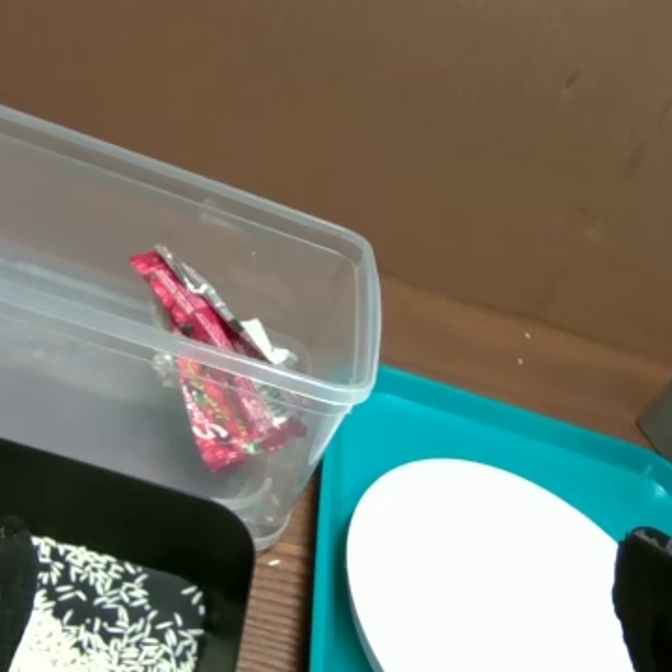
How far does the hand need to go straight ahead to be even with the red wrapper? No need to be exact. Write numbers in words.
Fourteen centimetres.
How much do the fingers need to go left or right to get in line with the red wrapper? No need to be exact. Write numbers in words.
Left: four centimetres.
